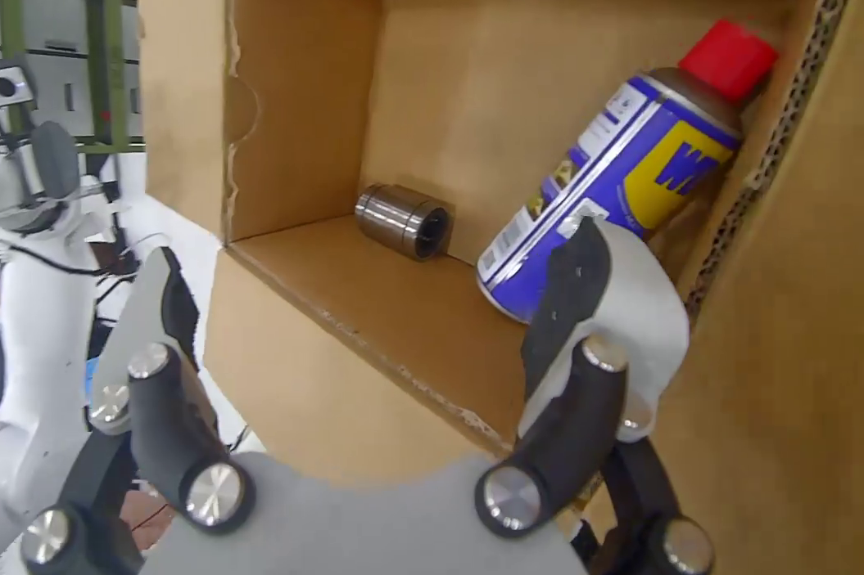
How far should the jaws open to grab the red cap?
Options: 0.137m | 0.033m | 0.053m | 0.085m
0.033m
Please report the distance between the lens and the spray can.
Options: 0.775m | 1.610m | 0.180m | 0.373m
0.180m
